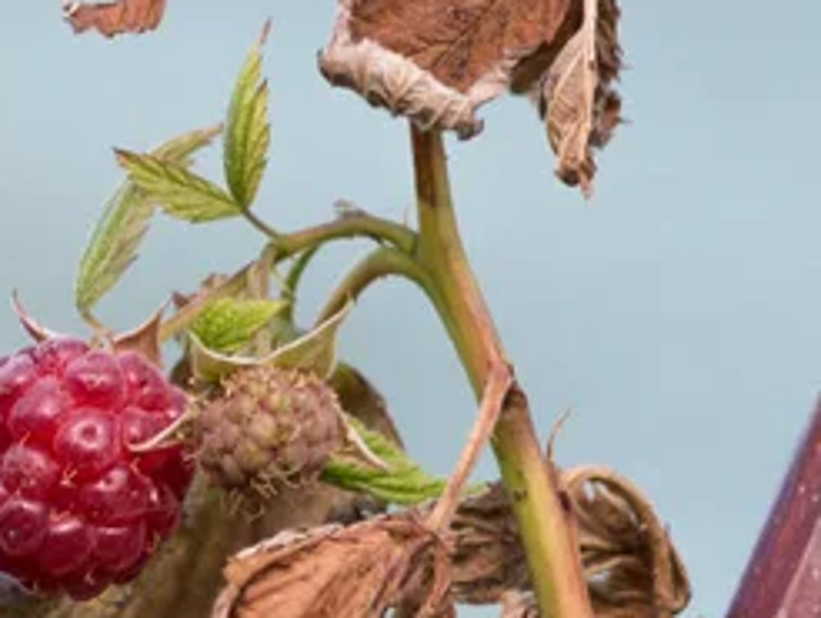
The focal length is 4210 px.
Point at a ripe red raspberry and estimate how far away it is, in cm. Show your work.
Position in the image: (68, 466)
Edge pixels: (51, 339), (85, 596)
Span in pixels = sqrt((85 - 51)**2 + (596 - 339)**2) = 259 px
Actual span ~ 2.0 cm
Distance = focal length * actual span / span in pixels = 4210 * 2.0 / 259 = 32.5 cm
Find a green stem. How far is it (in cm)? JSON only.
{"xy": [508, 432], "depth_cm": 30.3}
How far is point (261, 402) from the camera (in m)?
0.31
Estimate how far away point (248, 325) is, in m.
0.32
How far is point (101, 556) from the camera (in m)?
0.33
